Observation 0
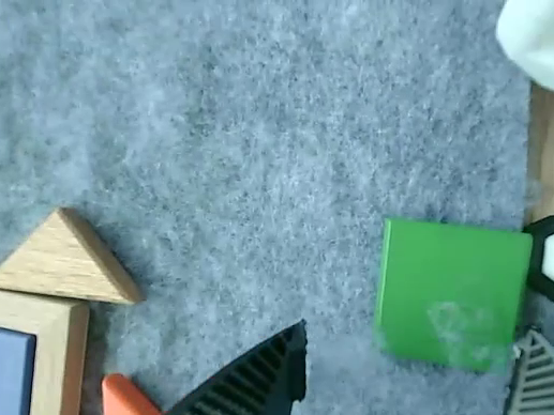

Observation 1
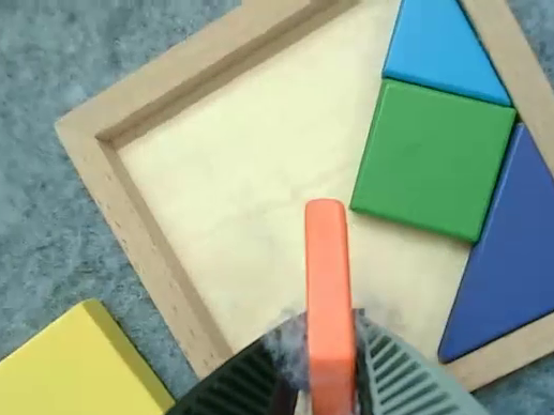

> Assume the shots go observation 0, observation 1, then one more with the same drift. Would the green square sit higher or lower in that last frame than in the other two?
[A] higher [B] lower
[A] higher
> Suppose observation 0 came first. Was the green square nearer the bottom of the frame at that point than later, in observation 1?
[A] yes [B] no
[A] yes
